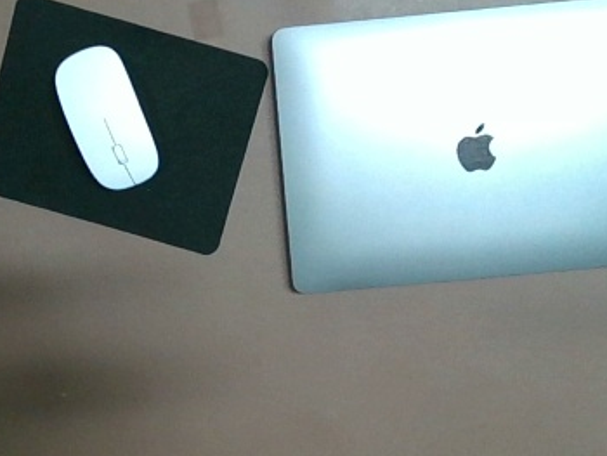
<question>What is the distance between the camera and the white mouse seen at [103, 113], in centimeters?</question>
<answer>~51.5 cm</answer>
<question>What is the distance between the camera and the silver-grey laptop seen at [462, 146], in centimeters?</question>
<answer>~52.8 cm</answer>
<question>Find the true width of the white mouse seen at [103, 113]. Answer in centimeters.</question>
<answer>~5.6 cm</answer>
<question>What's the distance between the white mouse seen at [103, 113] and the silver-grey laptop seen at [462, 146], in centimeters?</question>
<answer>~28.1 cm</answer>
